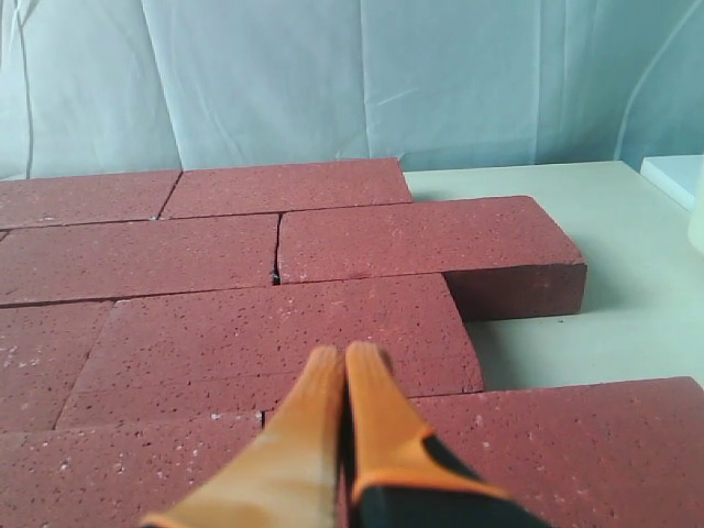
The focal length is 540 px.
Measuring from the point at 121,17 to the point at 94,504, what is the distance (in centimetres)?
53.8

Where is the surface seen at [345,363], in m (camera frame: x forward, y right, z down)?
(0.105, -0.001, 0.024)

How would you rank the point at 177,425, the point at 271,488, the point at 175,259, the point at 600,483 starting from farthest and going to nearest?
the point at 175,259
the point at 177,425
the point at 600,483
the point at 271,488

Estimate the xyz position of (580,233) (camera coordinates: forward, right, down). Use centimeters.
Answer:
(54.2, 22.9, -0.7)

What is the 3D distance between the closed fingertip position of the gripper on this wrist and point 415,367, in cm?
20.5

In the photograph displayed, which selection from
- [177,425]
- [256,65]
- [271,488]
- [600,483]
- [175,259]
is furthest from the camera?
[256,65]

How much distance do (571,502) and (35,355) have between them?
316 mm

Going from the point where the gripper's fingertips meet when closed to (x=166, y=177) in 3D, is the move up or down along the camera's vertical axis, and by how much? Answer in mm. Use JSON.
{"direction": "up", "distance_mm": 99}

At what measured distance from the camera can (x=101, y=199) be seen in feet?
1.764

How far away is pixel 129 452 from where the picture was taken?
0.895 feet

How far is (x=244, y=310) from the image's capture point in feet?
1.219

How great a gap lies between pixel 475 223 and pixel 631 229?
0.193 m

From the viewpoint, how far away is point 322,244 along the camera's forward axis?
0.445m

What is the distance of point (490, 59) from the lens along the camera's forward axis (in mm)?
643

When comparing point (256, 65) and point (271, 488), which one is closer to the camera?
point (271, 488)

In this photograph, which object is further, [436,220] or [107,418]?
[436,220]

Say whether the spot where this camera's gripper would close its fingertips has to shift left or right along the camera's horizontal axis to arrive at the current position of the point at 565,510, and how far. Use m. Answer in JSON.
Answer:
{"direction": "right", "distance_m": 0.095}

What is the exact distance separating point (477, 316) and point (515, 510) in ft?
1.224

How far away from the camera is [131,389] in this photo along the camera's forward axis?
313 mm

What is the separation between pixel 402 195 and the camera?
0.521 m

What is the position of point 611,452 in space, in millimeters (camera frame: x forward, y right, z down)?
(264, 126, 102)

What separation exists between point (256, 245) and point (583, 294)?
0.263 metres

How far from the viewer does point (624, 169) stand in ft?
2.205

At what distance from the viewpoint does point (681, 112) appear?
68.5cm

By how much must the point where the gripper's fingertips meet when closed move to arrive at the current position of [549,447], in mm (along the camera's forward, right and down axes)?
(148, 98, 69)

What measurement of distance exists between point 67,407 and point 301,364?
13.1 centimetres

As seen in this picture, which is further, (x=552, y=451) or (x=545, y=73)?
(x=545, y=73)
